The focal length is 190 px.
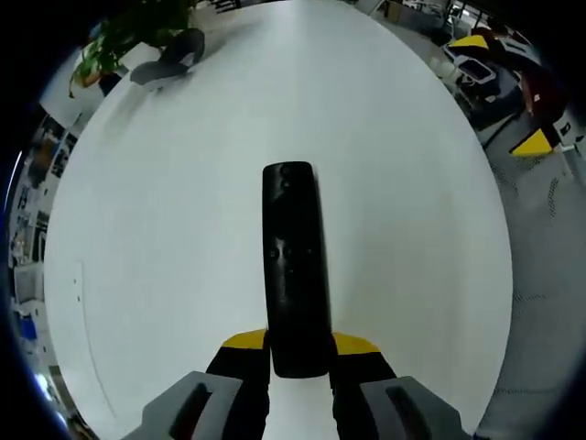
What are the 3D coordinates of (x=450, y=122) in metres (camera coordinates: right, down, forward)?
(0.184, -0.142, 0.158)

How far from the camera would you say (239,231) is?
139 millimetres

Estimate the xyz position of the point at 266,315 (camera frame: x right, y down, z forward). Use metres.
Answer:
(-0.025, 0.056, 0.125)

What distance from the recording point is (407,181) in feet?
0.465

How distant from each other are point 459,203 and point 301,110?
6.95 inches

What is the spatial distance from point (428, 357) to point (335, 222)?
5.45 inches

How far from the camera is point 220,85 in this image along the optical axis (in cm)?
18.5

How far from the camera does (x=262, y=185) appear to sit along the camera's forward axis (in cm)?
13.3

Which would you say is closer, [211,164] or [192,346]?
[192,346]

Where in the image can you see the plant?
[137, 33]

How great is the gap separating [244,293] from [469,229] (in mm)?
201

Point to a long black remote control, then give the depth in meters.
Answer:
[293,266], 0.115 meters

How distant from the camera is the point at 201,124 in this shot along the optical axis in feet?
0.551

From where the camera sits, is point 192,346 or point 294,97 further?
point 294,97

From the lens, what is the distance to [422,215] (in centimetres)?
13.5

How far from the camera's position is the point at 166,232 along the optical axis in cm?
14.2

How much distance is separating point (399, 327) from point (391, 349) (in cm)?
1.8

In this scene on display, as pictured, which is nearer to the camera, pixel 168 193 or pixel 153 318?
pixel 153 318

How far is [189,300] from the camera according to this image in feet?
0.424
